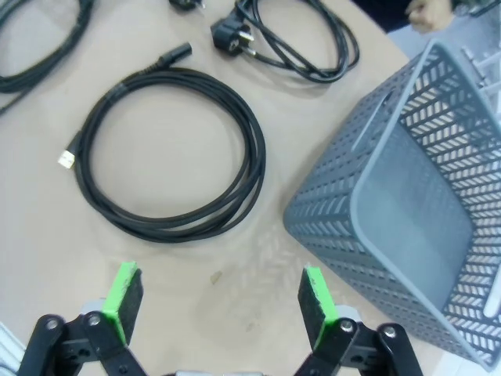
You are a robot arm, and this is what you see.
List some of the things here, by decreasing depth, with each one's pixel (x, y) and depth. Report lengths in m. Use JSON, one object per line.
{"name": "gray plastic basket", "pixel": [403, 204], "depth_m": 0.307}
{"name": "black power cord", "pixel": [218, 217], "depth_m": 0.244}
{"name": "black power cord", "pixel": [230, 34], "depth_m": 0.242}
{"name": "black power cord", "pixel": [22, 83], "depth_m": 0.200}

